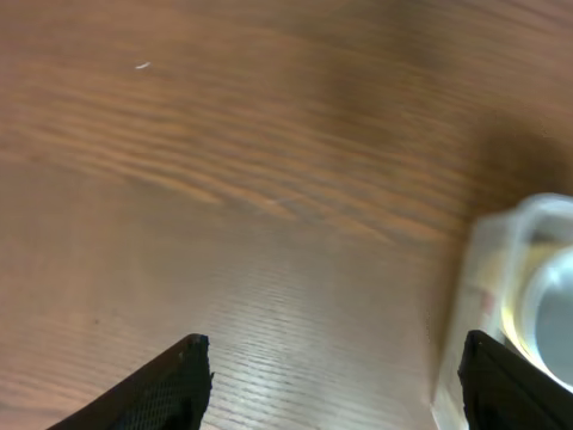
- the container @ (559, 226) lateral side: right
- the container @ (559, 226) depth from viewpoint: 31 cm
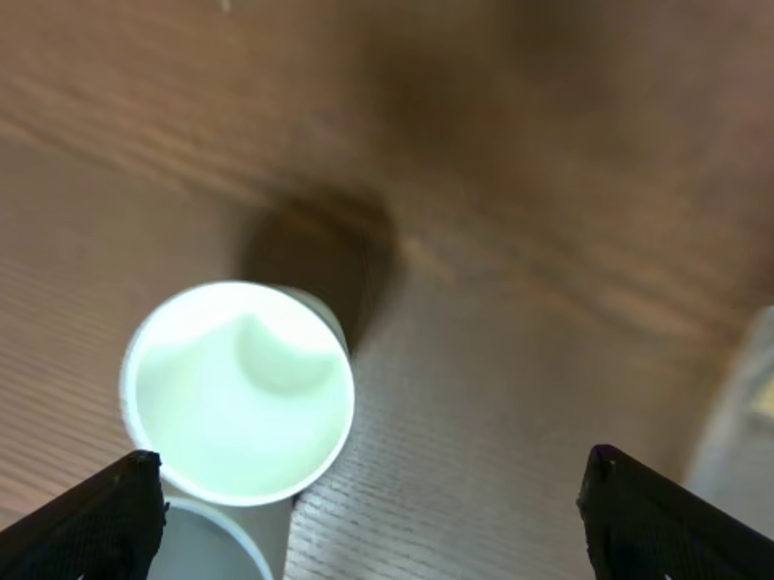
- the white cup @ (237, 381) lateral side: left
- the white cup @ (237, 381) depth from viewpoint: 23 cm
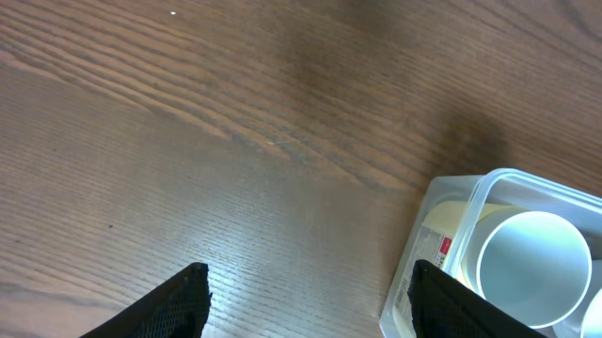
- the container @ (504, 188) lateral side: right
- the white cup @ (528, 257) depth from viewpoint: 23 cm
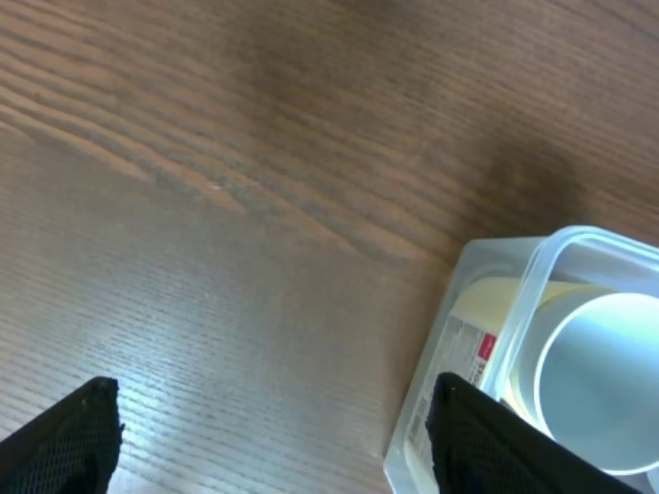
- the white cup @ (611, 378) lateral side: right
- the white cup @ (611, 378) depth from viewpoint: 23 cm
